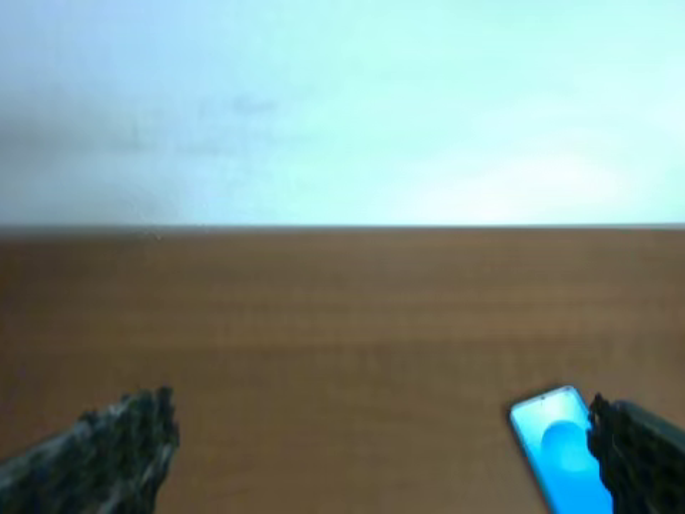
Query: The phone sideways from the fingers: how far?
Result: right: 15.0cm
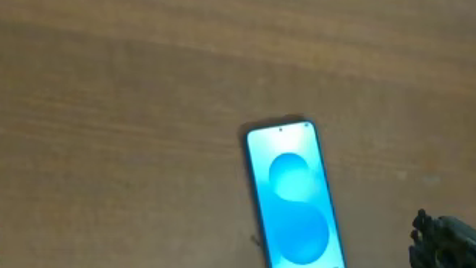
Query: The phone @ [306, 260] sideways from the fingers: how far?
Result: right: 8.7cm
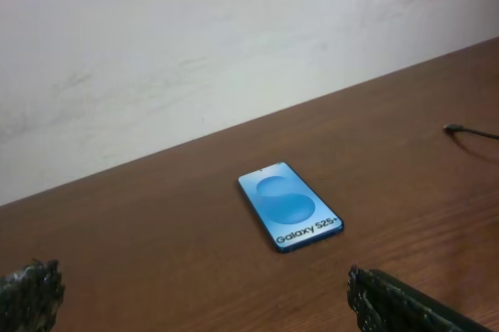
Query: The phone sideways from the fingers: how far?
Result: right: 9.7cm
